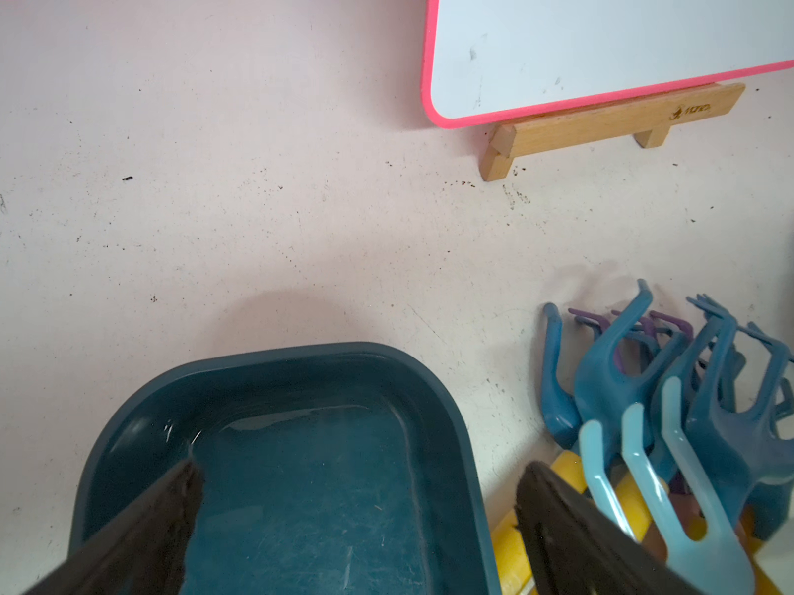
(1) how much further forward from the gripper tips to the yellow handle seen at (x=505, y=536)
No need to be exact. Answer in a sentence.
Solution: The forward distance from the fingertips along the gripper's axis to the yellow handle seen at (x=505, y=536) is 4cm.
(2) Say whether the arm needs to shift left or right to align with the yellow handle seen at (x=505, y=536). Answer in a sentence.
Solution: The side of the gripper that the yellow handle seen at (x=505, y=536) is on is the right.
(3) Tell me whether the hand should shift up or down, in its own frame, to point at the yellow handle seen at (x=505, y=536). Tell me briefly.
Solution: Move the gripper down.
